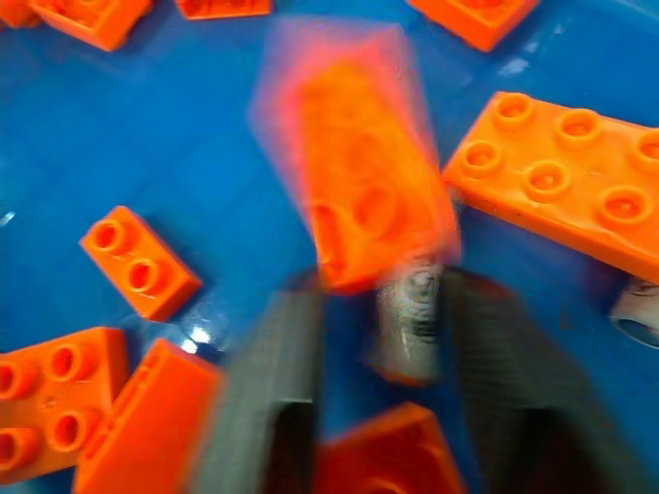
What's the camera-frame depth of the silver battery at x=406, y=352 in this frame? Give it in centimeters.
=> 8.9 cm
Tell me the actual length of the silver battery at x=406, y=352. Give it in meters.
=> 0.026 m
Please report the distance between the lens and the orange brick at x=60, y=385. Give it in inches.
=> 4.0 in
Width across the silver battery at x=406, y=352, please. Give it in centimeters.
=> 1.2 cm
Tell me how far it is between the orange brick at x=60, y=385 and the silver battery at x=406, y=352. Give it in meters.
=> 0.086 m
